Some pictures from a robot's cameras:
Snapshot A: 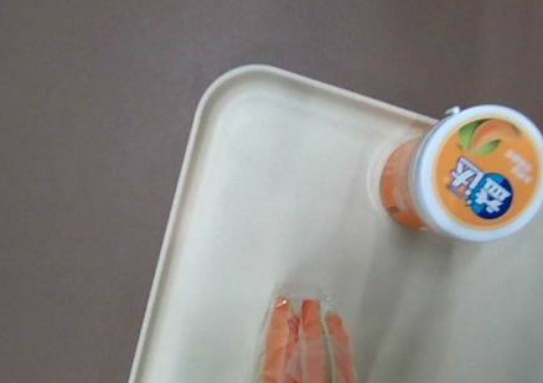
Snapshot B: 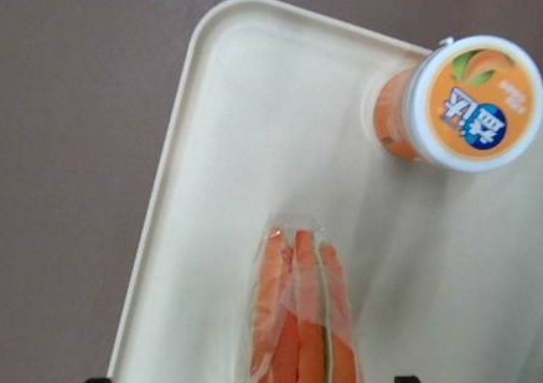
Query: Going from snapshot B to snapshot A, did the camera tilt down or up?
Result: up
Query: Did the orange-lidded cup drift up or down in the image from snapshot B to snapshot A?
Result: down
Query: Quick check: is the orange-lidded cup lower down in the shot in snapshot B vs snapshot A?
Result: no
